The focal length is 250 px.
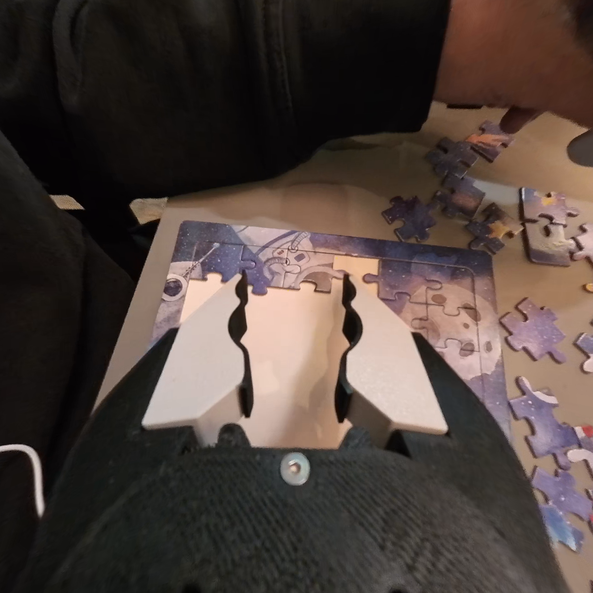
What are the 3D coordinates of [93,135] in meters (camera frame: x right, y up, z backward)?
(-0.124, 0.098, -0.152)

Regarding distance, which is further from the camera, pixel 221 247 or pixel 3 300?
pixel 221 247

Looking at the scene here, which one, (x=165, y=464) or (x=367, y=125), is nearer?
(x=165, y=464)

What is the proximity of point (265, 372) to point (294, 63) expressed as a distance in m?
0.167

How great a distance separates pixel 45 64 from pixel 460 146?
27.4cm

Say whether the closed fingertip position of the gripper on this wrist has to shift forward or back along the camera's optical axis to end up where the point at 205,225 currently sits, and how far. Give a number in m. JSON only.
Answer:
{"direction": "forward", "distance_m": 0.022}

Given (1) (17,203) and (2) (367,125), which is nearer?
(1) (17,203)

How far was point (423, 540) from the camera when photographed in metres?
0.041

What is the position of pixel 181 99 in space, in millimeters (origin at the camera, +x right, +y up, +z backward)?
(-65, 112, -141)

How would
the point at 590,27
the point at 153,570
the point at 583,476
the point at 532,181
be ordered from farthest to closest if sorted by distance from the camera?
the point at 532,181 > the point at 583,476 > the point at 590,27 > the point at 153,570

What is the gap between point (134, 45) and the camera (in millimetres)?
131

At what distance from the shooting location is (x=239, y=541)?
41 millimetres

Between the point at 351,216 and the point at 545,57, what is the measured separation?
0.358 ft

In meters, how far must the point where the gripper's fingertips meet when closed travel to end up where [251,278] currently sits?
0.032

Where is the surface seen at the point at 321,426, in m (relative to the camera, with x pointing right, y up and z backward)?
(0.014, -0.074, -0.142)

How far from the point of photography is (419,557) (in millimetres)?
40

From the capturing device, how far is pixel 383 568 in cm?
3.8

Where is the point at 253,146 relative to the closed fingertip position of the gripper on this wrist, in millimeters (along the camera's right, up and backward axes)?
(-28, 81, -6)

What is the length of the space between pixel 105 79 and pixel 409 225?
0.202 m

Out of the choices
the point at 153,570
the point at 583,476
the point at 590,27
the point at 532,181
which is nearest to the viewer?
the point at 153,570

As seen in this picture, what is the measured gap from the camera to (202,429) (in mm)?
63

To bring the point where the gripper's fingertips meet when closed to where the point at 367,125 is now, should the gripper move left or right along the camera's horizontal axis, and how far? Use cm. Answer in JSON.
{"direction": "right", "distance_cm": 4.3}

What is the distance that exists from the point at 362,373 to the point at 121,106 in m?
0.192

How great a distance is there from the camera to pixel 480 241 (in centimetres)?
17.4

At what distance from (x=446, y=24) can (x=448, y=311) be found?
0.470ft

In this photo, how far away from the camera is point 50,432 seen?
125 mm

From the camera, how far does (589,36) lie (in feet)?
0.327
